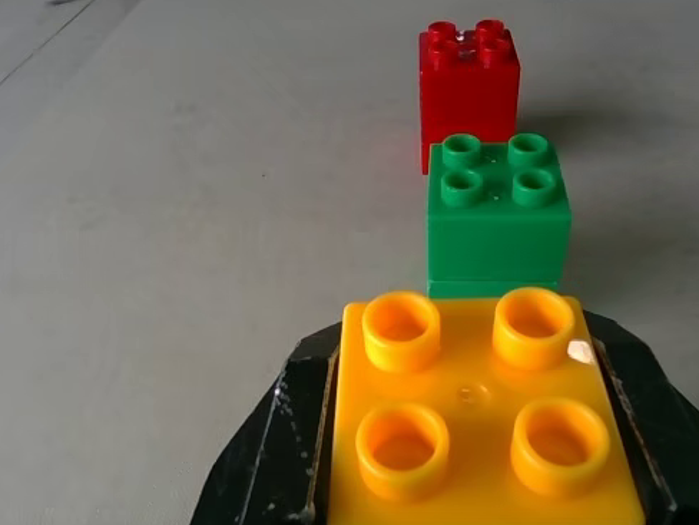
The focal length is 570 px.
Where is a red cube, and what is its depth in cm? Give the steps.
Pixel: (470, 78)
Edges: (420, 98), (518, 95)
Apparent span = sqrt((518 - 420)^2 + (98 - 95)^2) = 98 px
Actual span: about 2.9 cm
Depth = focal length * actual span / apparent span = 570 * 2.9 / 98 = 16.9 cm
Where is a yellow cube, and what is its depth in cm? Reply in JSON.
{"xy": [479, 452], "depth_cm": 6.4}
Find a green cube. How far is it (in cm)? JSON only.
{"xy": [499, 215], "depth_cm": 11.9}
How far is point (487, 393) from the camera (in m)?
0.069
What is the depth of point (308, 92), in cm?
24.0
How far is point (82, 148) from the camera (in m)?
0.222
